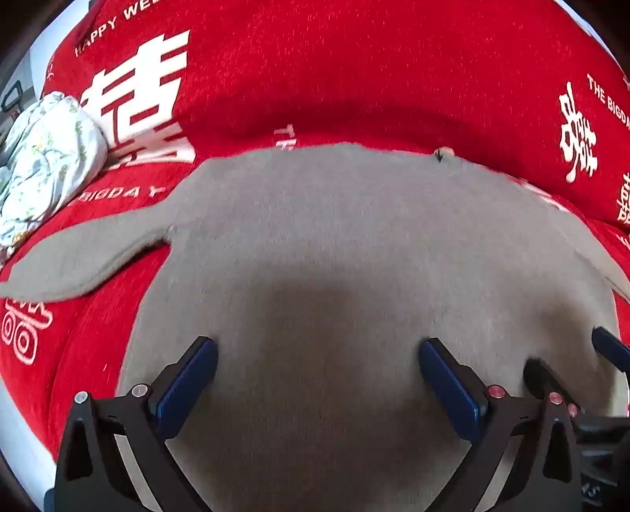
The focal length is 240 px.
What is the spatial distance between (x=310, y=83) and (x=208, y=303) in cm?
30.4

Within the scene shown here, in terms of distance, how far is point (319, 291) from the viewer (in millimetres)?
121

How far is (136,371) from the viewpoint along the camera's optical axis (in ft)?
0.292

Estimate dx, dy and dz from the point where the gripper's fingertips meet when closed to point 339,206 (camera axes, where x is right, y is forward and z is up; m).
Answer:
(0.017, 0.053, 0.083)

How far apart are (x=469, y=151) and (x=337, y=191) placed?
0.261 metres

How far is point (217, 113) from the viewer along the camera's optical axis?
11.53 inches

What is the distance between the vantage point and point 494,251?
14.4cm

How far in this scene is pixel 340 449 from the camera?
7.1 cm

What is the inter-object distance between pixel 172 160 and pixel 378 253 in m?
0.438

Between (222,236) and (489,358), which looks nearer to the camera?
(489,358)

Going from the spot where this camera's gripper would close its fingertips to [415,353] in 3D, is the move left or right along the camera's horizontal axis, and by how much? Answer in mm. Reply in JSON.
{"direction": "right", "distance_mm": 43}

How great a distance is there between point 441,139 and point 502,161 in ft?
0.400

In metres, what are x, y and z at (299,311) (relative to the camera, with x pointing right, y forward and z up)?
(-0.008, 0.113, -0.020)

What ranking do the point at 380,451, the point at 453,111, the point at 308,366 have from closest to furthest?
the point at 380,451 → the point at 308,366 → the point at 453,111

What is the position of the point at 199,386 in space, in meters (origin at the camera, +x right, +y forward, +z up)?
(-0.047, 0.081, -0.047)

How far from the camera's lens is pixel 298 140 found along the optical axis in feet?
1.100

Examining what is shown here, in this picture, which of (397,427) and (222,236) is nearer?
(397,427)

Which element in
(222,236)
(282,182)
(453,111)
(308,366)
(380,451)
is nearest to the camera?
(380,451)

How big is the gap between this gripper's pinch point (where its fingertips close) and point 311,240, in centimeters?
5.6

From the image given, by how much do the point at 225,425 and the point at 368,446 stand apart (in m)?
0.056

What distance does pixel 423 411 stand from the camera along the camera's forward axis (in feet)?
0.256

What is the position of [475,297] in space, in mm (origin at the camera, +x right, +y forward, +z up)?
(89, 115, -16)

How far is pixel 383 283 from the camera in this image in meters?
0.124

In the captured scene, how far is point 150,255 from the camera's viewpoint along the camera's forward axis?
0.157 metres

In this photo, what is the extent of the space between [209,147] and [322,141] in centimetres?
19.6

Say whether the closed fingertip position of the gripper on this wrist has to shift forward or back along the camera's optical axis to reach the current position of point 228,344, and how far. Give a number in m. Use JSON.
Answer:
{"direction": "back", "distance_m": 0.030}

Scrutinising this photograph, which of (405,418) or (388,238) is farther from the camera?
(388,238)
